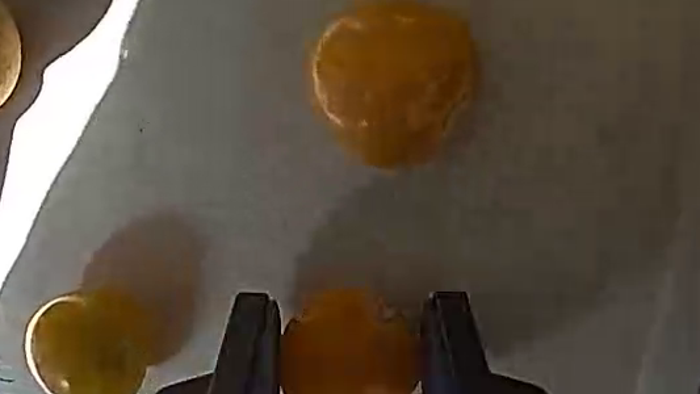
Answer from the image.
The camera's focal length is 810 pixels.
Judging by eye, the yellow-orange tomato near (x=390, y=70) is four inches from the camera.
